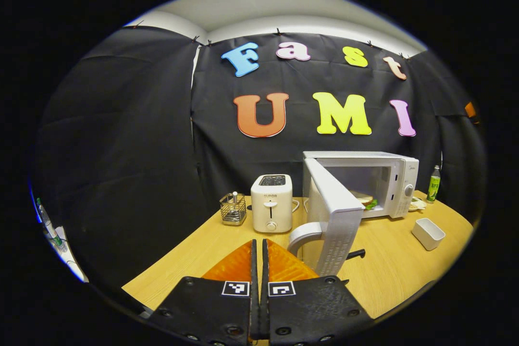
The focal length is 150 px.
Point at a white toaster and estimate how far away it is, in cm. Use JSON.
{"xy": [271, 189], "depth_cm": 41.7}
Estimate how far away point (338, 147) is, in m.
0.76
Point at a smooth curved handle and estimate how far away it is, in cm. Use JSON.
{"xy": [307, 233], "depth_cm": 13.5}
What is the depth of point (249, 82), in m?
0.72
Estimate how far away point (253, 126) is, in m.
0.78
